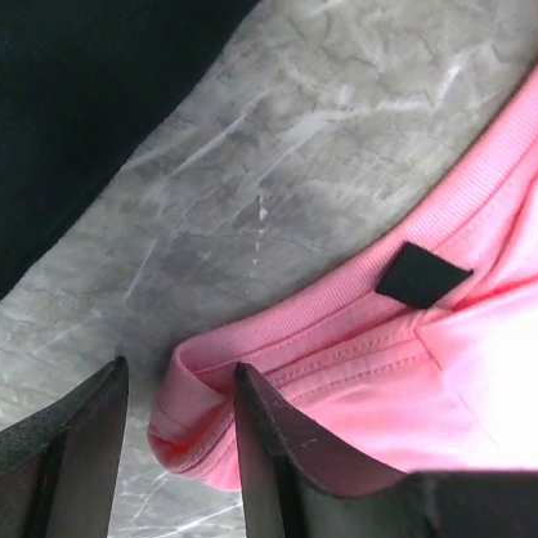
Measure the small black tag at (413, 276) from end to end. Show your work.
Physical span ≈ 1.8 cm
Edge pixels: (390, 266), (449, 293)
Span in the image = √((449 − 390)² + (293 − 266)²) = 65 px
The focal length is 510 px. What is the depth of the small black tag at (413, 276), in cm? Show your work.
Depth = focal length × physical span / span in the image = 510 × 1.8 / 65 = 14.1 cm
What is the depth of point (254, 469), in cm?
9.0
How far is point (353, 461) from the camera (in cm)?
7.7
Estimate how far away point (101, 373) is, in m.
0.130
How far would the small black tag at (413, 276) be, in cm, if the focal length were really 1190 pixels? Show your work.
Depth = focal length × physical span / span in the image = 1190 × 1.8 / 65 = 33.0 cm
